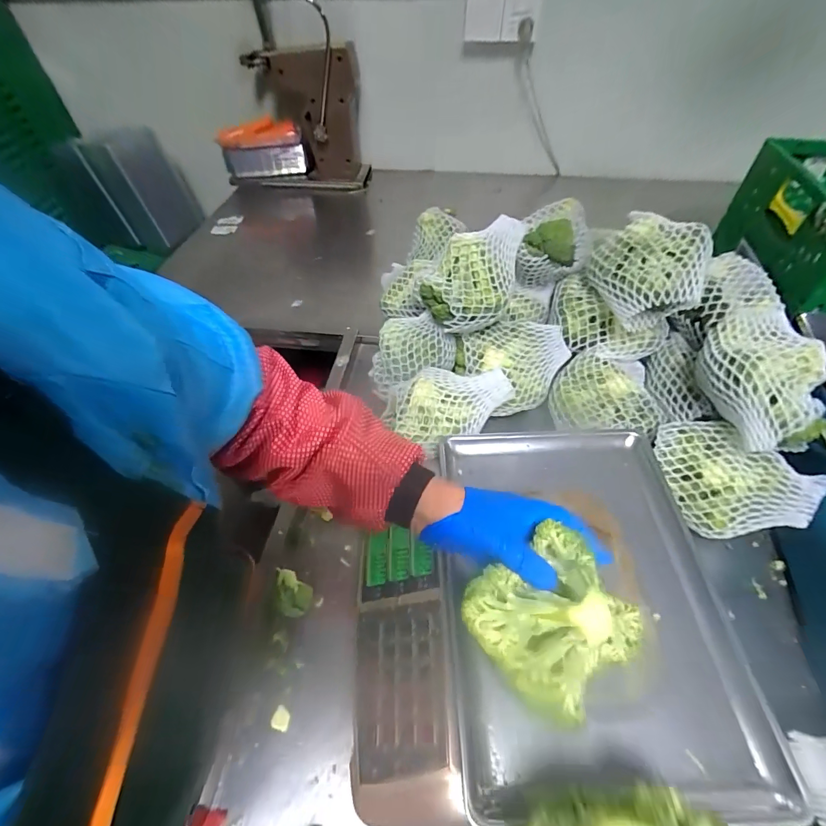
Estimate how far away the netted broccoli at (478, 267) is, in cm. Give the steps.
Edges: (521, 221), (444, 331)
Actual size ≈ 19.1 cm
Apparent size = √((521 − 444)² + (331 − 221)²) = 134 px
Focal length ≈ 420 px
Depth = focal length × actual size ÷ apparent size = 420 × 19.1 ÷ 134 = 59.9 cm
